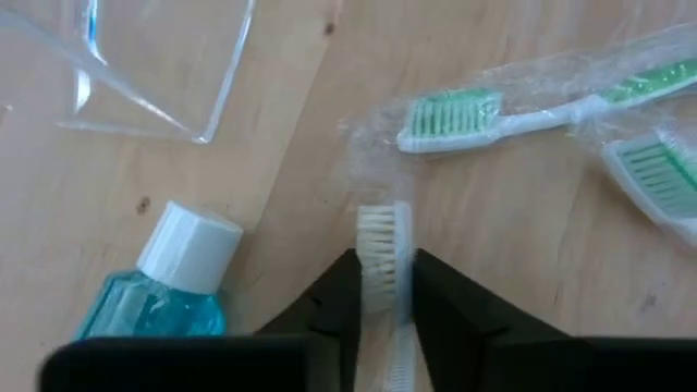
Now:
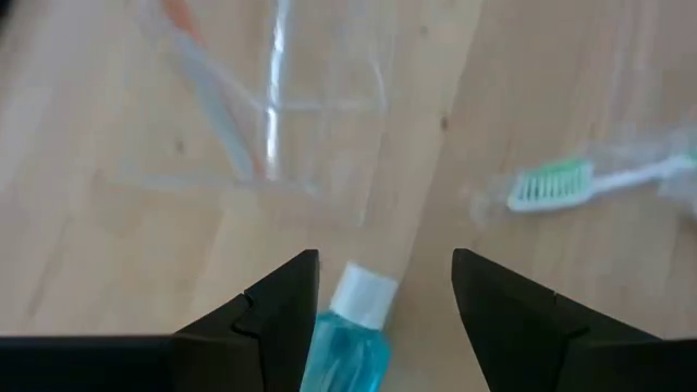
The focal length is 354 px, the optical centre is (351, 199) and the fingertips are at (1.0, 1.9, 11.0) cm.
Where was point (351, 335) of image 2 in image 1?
[164, 302]
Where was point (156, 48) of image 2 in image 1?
out of view
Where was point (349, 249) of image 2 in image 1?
[180, 182]
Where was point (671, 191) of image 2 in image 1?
[581, 140]
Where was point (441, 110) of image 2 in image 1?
[328, 10]
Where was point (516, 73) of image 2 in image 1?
out of view
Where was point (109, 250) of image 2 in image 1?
out of view
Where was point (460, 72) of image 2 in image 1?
out of view
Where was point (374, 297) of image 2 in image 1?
[203, 253]
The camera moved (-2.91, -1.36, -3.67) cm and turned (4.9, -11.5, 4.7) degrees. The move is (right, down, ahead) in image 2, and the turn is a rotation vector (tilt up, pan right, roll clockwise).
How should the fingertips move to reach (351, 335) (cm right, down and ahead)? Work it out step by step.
Same point in image 1: (164, 302)
Lens distortion: small
Without the rotation = (164, 302) rotated by (-4.9, 11.5, -4.7) degrees = (253, 338)
Disparity in x = 253 − 351 = -98 px
Pixels from centre = 253 − 351 = -98 px
Depth = (focal length × move right − pixels from centre × move ahead) / disparity = (354 × (-2.91) − (-98) × (-3.67)) / (-98) = (-1030.14 − 359.66) / (-98) = -1389.8 / (-98) = 14.2 cm
Right of the camera = (x − centre x) × depth / focal length = (351 − 351) × 14.2 / 354 = 0.0 cm
Down from the camera = (y − centre y) × depth / focal length = (335 − 199) × 14.2 / 354 = 5.5 cm
Offset = (right, down, depth) − fingertips = (0.0, 5.5, 14.2) − (1.0, 1.9, 11.0) = (-1.0, 3.6, 3.2) cm
Between the fingers? no
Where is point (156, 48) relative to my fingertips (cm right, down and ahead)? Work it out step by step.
Same point in image 1: out of view, so can't triangulate
Depth ≈ 20.2 cm
Right of the camera ≈ -11.3 cm
Down from the camera ≈ -8.7 cm
Offset = (right, down, depth) − fingertips = (-11.3, -8.7, 20.2) − (1.0, 1.9, 11.0) = (-12.3, -10.6, 9.2) cm
Between the fingers? no
